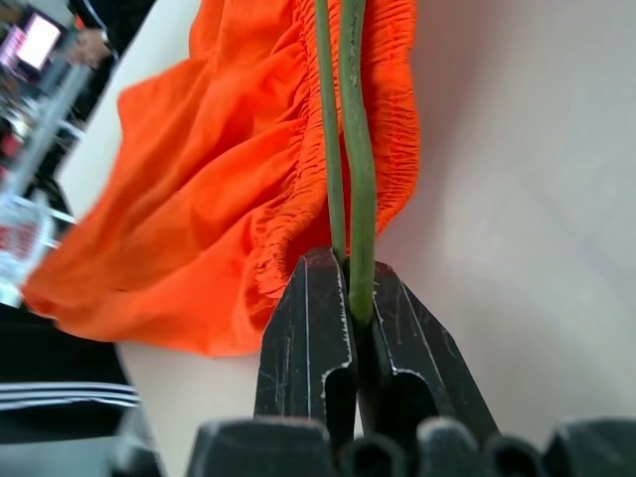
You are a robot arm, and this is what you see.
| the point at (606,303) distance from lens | 0.103 meters |
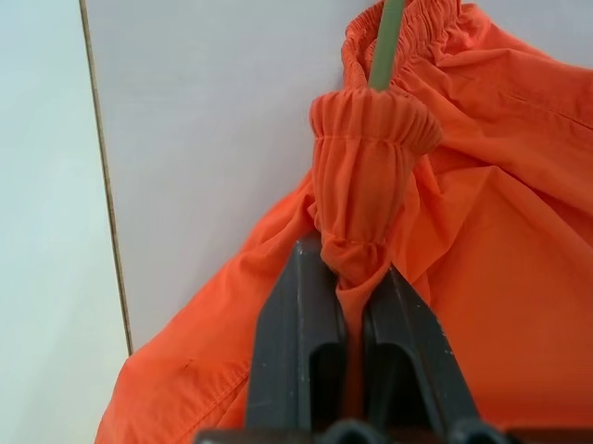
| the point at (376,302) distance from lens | 0.065 meters |
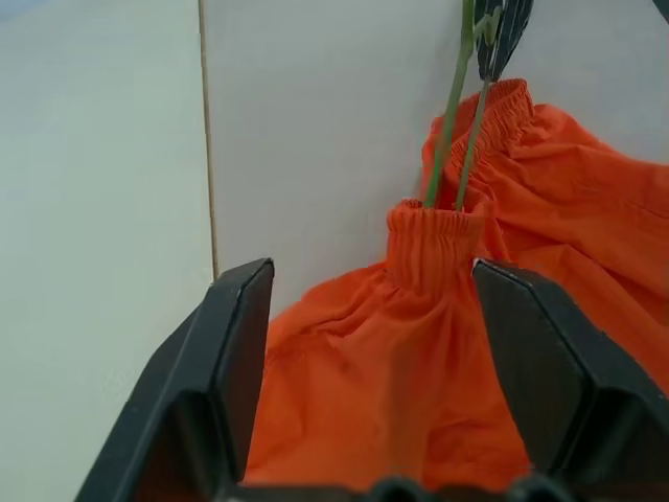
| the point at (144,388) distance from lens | 0.062 meters |
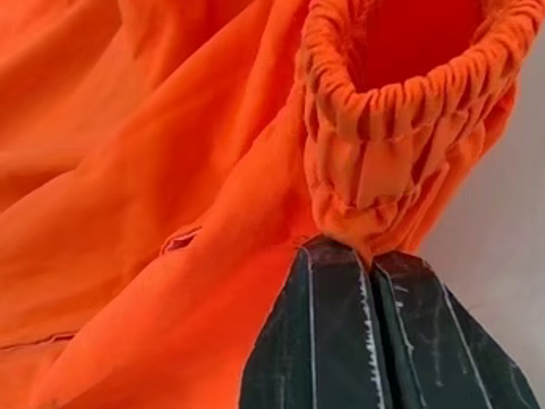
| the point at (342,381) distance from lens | 0.061 meters |
